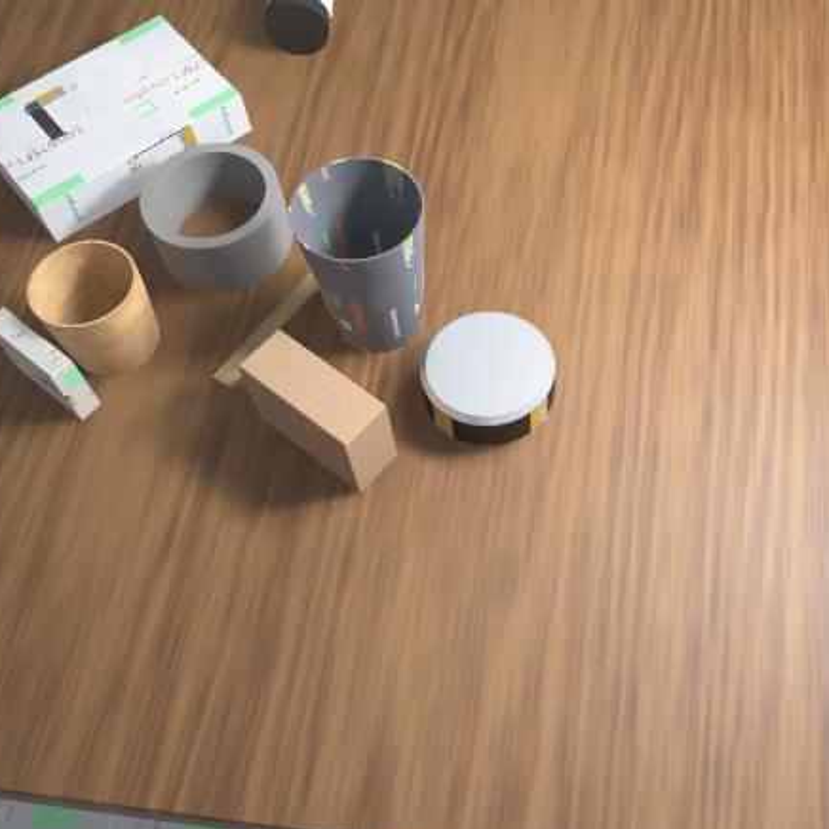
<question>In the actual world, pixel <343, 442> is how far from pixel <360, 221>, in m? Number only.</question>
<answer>0.164</answer>
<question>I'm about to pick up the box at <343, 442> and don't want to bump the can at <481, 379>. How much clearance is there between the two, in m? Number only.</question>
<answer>0.031</answer>
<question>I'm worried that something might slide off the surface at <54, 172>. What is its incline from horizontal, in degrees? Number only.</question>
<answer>0</answer>
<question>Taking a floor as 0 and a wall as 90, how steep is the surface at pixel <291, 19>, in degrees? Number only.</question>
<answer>90</answer>
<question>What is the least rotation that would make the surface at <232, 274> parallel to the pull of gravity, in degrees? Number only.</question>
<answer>0</answer>
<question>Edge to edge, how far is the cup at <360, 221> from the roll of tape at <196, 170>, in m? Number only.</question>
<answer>0.051</answer>
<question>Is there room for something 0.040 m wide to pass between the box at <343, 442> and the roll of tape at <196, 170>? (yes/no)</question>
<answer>Yes</answer>
